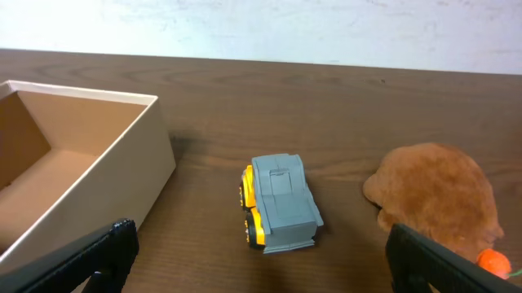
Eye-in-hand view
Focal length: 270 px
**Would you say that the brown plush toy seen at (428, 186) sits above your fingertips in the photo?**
Yes.

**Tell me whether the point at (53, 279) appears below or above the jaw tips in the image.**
Below.

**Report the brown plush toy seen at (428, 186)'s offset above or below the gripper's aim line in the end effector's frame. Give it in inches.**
Down by 2.2 in.

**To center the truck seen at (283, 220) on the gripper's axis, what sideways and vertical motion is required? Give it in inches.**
Right by 0.7 in and down by 2.7 in.

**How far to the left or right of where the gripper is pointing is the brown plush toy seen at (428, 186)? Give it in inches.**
Right by 5.7 in.

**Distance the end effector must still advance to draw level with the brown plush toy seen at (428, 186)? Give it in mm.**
About 119 mm.

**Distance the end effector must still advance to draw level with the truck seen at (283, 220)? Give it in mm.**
About 92 mm.

